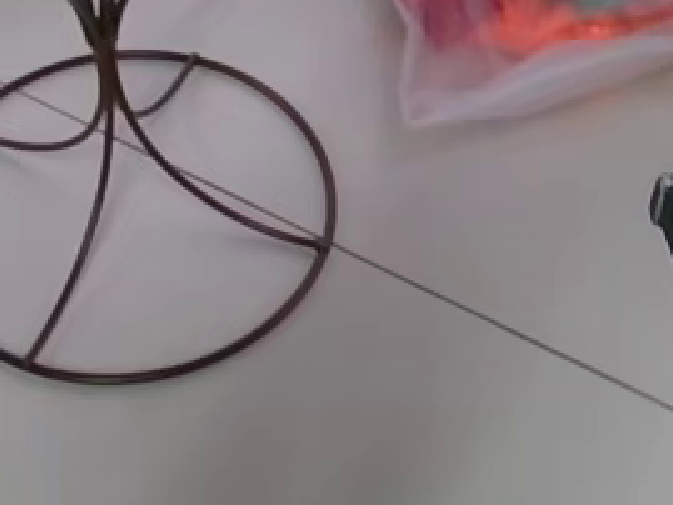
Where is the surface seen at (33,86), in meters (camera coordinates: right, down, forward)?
(-0.130, -0.071, 0.405)

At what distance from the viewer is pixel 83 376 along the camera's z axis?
321 mm

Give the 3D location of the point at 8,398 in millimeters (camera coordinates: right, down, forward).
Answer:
(-107, 48, 314)

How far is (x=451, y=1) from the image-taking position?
406mm

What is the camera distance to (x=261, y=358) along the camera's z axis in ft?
1.101

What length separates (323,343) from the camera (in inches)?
13.47

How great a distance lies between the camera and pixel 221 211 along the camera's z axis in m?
0.372

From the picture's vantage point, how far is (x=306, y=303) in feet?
1.156

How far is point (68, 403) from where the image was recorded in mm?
316

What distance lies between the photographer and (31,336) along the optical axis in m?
0.330

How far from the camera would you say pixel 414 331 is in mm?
350

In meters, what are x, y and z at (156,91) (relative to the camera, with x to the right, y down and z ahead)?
(-0.077, -0.069, 0.412)
